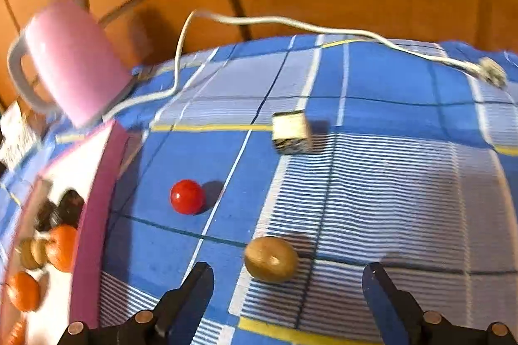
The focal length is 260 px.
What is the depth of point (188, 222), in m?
0.178
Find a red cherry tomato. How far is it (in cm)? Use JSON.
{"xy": [187, 196], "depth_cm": 16.8}
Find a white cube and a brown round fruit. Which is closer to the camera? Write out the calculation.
White cube: pixel (291, 133), depth: about 17.7 cm
Brown round fruit: pixel (271, 258), depth: about 13.0 cm
Compare the depths: 13.0 < 17.7
Closer: brown round fruit
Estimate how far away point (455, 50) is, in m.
0.263
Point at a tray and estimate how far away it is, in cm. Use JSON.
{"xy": [94, 222], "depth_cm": 16.6}
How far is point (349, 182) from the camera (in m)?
0.173
